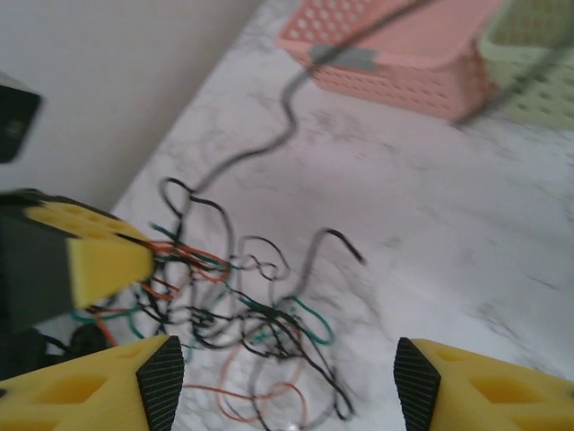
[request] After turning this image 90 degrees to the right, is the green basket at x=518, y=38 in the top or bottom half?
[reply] bottom
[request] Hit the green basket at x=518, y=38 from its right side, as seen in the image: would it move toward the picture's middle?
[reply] yes
